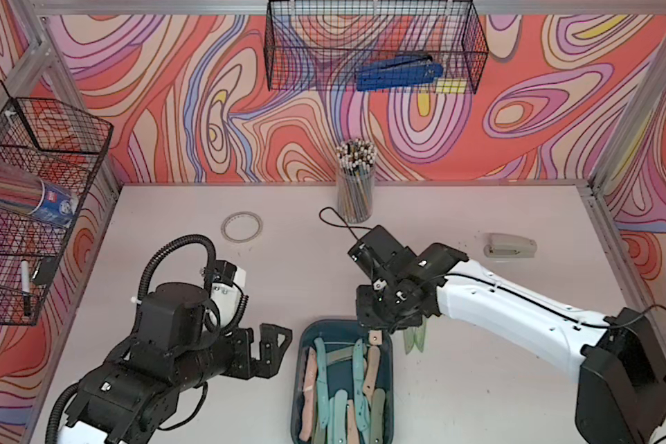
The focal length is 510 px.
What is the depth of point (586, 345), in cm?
48.9
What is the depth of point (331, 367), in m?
0.925
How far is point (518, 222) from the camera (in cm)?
115.8
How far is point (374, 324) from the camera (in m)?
0.774
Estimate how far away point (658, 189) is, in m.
1.053
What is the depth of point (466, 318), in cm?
59.2
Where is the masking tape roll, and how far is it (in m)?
(261, 226), 1.147 m
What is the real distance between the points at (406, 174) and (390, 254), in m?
0.609
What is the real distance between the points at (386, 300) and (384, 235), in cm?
9.4
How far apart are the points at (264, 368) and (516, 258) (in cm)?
65.9
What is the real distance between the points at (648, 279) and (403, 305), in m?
0.751
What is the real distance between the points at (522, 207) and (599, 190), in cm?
23.5
